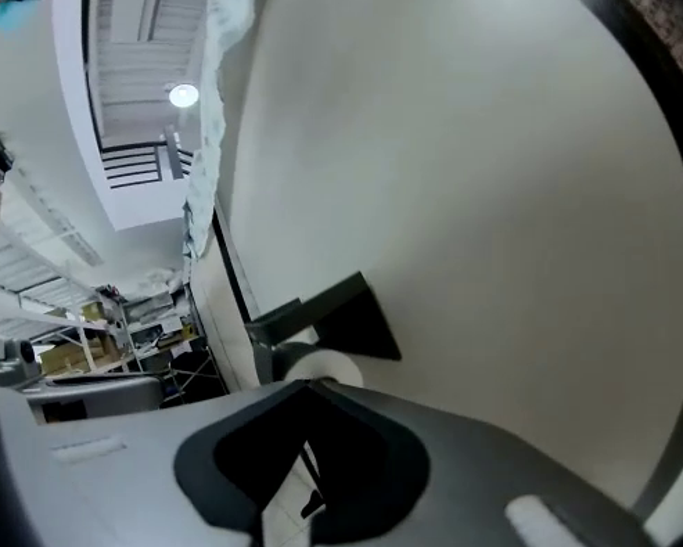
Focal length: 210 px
### How far back from the lens is the spot at pixel x=240, y=92 (centimetres)?
27.8 cm

### What distance is the spot at pixel x=287, y=128 from the camera at (centimetres)?
21.7 cm

### Now find how far the spot at pixel x=371, y=364 is from the spot at pixel x=234, y=222. In centimetres, please.
58.5 cm

### Compute the norm of the vector from the spot at pixel x=240, y=92 to the spot at pixel x=287, y=128. In centimetres, please.
19.7 cm

### What is the Euclidean distance between the spot at pixel x=184, y=157 and the spot at pixel x=197, y=298 (centimetres)?
243.3 cm

### How far back from the lens is the spot at pixel x=424, y=276 (centimetres)?
14.9 cm

### Is the spot at pixel x=197, y=298 in excess of 390 cm from the lens? Reply YES or NO.
NO

### I want the depth gap: how far behind the spot at pixel x=371, y=364 is the spot at pixel x=184, y=157 (centimetres)?
222.2 cm

